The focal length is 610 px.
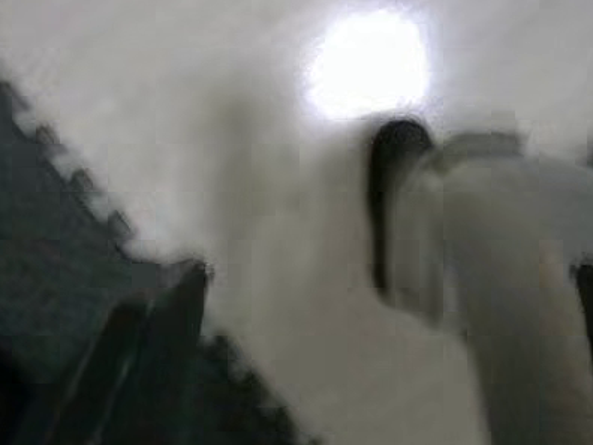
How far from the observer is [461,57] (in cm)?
57.6

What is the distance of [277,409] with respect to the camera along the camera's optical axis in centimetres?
64.9

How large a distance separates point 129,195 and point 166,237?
55 mm

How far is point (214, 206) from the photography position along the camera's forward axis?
24.32 inches

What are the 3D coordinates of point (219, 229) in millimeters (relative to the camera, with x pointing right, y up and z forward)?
(-76, -7, 623)

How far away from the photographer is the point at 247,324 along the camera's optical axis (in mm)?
644

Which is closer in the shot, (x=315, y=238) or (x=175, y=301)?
(x=175, y=301)

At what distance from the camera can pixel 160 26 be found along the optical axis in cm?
58.3

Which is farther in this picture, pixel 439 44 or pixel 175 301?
pixel 439 44

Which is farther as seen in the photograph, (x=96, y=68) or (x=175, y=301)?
(x=96, y=68)

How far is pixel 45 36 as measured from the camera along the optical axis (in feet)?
1.926

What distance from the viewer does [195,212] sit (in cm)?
61.9

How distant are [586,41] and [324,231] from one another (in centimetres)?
31.9

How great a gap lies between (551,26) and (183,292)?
575 mm

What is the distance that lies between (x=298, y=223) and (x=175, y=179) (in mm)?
129

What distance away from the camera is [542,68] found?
0.575 meters

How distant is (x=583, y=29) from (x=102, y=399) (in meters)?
0.614

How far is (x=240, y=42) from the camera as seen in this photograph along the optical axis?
23.00 inches

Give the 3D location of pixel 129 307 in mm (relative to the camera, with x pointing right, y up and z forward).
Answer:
(-22, -11, 84)

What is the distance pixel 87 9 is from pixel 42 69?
71 mm

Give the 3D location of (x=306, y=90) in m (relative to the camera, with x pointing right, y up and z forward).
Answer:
(0.011, 0.128, 0.592)
